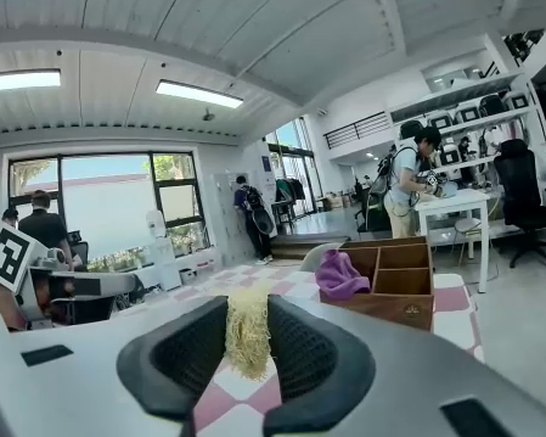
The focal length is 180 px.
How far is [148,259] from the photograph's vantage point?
2939mm

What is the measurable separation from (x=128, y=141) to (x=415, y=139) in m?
4.363

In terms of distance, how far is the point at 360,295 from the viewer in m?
0.287

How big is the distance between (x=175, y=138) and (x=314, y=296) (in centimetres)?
383.1

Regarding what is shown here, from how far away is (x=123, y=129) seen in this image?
94.72 inches

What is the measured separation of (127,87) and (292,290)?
2918mm

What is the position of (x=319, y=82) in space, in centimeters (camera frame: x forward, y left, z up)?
(263.4, -84.3, 227.4)

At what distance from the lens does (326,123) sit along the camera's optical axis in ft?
16.952

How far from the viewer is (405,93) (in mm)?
3625

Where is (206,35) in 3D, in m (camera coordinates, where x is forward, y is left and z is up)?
(1.303, 0.638, 1.894)

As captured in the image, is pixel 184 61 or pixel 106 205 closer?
pixel 184 61

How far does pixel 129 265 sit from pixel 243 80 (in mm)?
3541

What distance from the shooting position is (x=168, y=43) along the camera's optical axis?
48.34 inches

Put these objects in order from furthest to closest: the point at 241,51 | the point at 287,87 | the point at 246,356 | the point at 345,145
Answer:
the point at 345,145 > the point at 287,87 > the point at 241,51 > the point at 246,356

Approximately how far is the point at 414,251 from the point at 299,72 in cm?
300.1

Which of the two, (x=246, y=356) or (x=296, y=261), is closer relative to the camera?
(x=246, y=356)

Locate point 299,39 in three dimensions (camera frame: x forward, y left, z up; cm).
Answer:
(164.7, -39.3, 212.5)

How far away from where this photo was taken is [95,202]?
2.321m

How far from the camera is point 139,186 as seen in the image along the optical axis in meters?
2.922

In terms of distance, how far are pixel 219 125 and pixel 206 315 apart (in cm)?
416.5

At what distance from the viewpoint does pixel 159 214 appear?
114.96 inches

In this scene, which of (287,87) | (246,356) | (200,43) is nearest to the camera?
(246,356)

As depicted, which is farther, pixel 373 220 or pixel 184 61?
pixel 373 220
